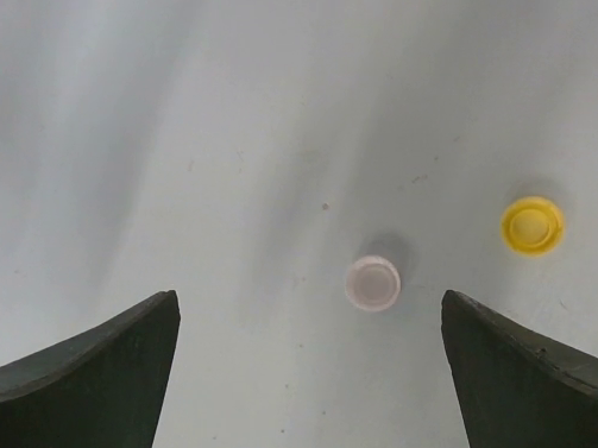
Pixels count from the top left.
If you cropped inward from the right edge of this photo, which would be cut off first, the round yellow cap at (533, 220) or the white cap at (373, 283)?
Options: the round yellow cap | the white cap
the round yellow cap
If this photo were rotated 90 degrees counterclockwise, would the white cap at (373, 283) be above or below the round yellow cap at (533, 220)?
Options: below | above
below
